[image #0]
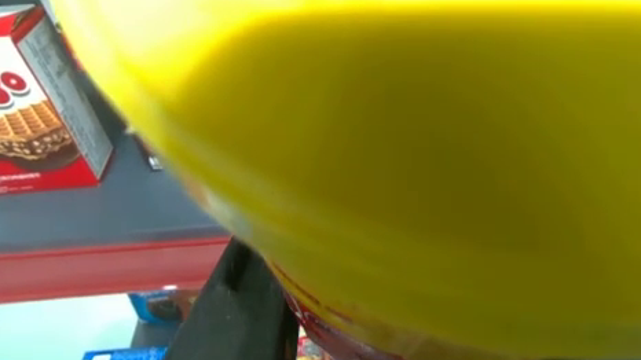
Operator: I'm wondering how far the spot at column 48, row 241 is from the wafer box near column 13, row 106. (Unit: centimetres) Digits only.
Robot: 10.3
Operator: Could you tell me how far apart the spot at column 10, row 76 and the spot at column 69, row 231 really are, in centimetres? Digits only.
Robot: 12.0
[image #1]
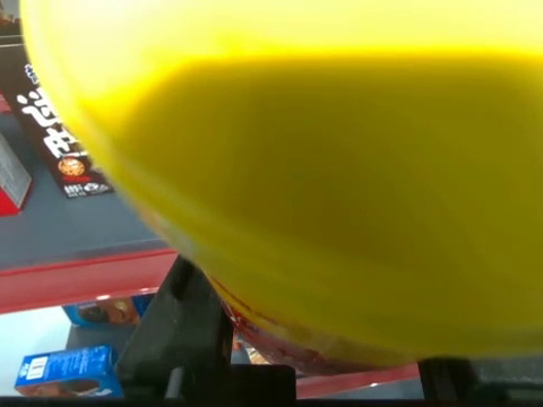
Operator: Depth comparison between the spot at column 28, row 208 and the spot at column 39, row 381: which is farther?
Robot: spot at column 39, row 381
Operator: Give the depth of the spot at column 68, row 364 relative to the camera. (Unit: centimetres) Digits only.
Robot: 59.0
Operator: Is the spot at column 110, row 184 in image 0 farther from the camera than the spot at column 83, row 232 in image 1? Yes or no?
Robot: Yes
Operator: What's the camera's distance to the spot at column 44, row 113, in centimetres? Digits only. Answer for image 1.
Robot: 31.6
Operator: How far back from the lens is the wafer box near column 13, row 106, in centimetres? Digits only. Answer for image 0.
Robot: 35.0
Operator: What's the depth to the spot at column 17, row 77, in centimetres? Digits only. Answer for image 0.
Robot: 33.6
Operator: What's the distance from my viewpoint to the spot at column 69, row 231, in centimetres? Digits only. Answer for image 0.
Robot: 36.7
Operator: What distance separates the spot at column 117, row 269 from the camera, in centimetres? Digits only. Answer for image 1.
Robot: 32.8
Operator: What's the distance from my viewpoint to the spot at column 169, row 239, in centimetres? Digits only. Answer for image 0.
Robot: 35.4
